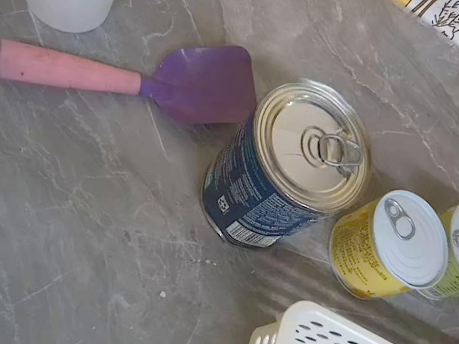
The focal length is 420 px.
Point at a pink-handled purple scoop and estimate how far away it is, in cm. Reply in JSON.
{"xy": [199, 85], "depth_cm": 36.2}
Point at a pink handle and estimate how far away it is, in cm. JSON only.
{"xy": [27, 64], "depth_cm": 29.1}
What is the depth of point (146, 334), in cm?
29.7
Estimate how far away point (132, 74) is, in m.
0.336
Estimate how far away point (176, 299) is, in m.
0.313
